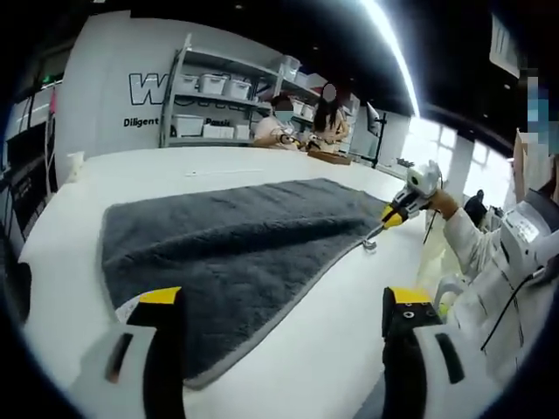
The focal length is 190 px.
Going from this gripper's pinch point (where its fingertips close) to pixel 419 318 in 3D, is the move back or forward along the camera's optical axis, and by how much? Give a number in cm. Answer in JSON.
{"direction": "back", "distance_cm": 6.3}

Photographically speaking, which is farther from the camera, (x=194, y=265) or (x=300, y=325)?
(x=194, y=265)

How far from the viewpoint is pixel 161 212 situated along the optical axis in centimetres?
26.0

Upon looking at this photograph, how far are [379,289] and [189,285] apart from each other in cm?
23.0

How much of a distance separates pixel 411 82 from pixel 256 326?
4184mm

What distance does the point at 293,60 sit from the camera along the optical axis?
2.329m

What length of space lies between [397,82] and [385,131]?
2250 millimetres

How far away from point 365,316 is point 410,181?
35.5cm

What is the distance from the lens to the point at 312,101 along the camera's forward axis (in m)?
3.678

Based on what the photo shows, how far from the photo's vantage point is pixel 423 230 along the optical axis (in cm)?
43.4

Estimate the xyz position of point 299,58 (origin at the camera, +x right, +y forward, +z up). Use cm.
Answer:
(33.0, 292.5, 321.4)

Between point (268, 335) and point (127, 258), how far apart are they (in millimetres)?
178

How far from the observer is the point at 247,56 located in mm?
2298

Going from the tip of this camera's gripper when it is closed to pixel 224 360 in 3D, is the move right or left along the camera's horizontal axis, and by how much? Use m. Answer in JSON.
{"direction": "left", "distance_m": 0.043}

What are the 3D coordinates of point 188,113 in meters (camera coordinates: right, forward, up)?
(-1.401, 2.182, 1.422)

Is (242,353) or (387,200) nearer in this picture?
(242,353)

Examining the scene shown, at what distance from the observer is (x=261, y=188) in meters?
0.457

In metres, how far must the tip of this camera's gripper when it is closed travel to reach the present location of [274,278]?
0.078

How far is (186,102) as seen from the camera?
2.079m

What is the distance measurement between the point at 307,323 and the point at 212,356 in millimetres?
93

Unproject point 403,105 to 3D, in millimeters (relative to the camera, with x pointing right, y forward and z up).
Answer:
(3714, 4158, 3250)

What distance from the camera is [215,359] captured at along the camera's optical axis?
97 mm

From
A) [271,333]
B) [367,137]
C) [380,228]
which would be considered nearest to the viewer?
[271,333]

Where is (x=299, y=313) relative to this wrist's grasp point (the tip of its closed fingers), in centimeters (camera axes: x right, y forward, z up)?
(1.8, 3.8, -5.3)

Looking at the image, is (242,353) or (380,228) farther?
(380,228)

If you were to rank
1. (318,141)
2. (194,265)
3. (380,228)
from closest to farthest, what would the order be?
1. (194,265)
2. (380,228)
3. (318,141)

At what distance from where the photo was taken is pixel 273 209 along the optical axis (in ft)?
1.180
